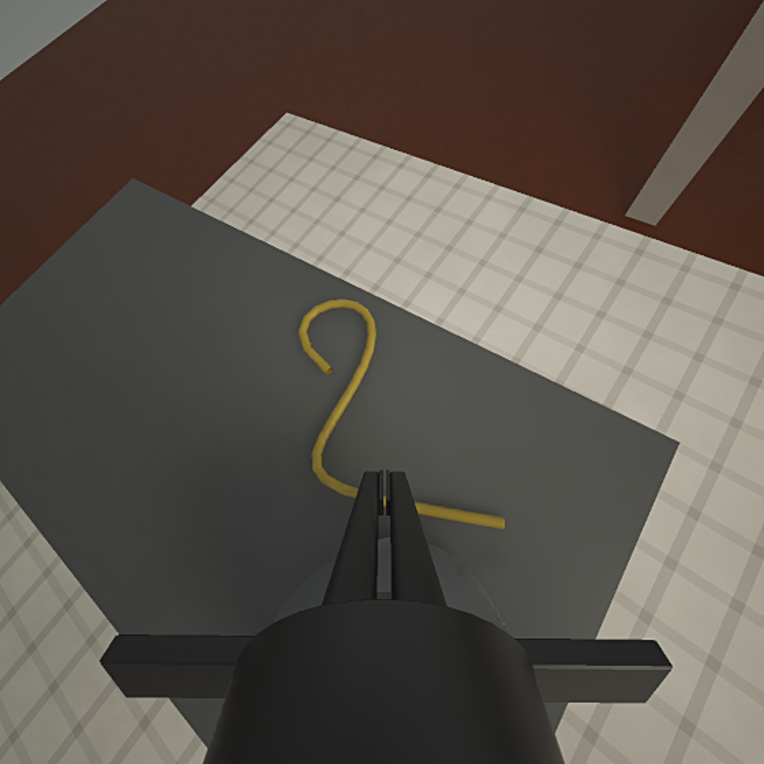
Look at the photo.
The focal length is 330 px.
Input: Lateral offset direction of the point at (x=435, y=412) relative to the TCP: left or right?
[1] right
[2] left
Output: 1
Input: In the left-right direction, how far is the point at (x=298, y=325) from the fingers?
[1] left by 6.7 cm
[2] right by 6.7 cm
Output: 1
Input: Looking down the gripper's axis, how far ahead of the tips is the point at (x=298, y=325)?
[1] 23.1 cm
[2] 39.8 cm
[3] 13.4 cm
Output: 3
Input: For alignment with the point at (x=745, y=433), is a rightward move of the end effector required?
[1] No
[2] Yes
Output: 2
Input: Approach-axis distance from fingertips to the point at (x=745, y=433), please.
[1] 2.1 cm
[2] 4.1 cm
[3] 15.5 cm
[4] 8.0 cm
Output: 2
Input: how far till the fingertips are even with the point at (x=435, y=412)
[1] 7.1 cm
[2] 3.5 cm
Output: 1
